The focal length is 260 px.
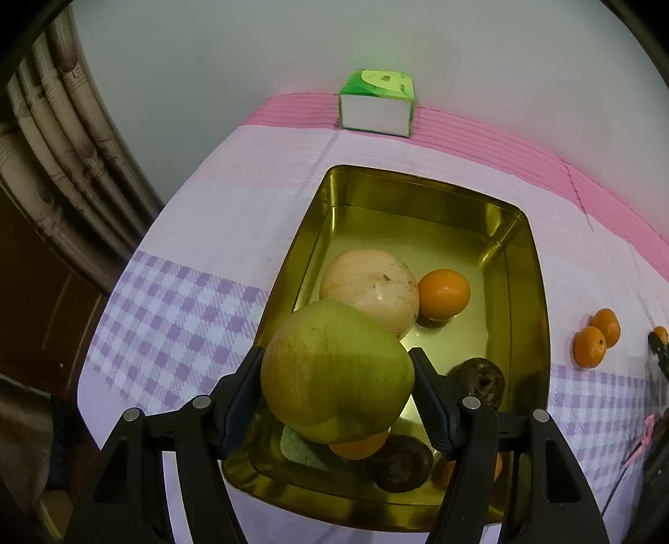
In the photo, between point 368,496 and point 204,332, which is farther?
point 204,332

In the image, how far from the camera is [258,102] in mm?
427

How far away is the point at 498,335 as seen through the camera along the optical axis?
174 mm

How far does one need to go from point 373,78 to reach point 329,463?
438mm

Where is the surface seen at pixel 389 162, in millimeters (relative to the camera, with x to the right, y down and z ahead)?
(63, -140, 273)

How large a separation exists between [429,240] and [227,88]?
526 millimetres

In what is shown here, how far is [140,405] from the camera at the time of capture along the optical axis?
0.501 ft

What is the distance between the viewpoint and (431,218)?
223mm

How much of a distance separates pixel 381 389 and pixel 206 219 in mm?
241

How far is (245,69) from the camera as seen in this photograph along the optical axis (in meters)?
0.356

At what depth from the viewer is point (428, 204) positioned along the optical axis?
20.9 cm

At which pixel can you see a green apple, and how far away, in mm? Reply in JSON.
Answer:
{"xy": [335, 373], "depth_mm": 84}

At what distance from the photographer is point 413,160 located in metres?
0.275

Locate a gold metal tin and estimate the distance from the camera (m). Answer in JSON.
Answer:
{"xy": [537, 301], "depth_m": 0.141}

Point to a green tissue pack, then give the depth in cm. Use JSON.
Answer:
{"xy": [376, 103], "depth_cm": 26.7}

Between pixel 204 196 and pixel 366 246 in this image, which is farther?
pixel 204 196

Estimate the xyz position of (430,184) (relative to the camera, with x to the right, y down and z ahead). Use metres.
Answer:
(0.078, -0.080, 0.190)

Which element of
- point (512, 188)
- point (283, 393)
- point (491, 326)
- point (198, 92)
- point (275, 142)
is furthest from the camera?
point (198, 92)

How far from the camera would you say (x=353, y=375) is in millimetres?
84

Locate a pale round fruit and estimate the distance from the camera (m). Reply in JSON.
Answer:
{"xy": [370, 289], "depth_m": 0.143}

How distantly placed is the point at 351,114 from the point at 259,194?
0.169 metres
